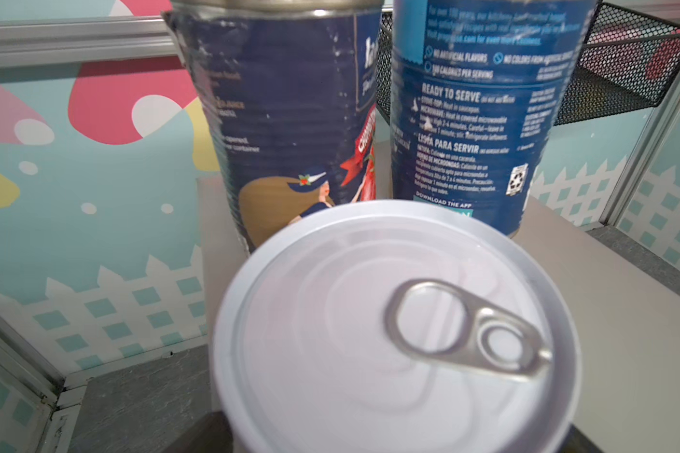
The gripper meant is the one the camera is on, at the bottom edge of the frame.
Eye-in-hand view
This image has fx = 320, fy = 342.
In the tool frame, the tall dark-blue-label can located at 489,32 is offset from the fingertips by four centimetres to the right, ten centimetres up and eight centimetres forward.
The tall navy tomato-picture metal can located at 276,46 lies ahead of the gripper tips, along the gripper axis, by five centimetres.
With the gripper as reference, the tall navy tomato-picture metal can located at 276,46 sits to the left.
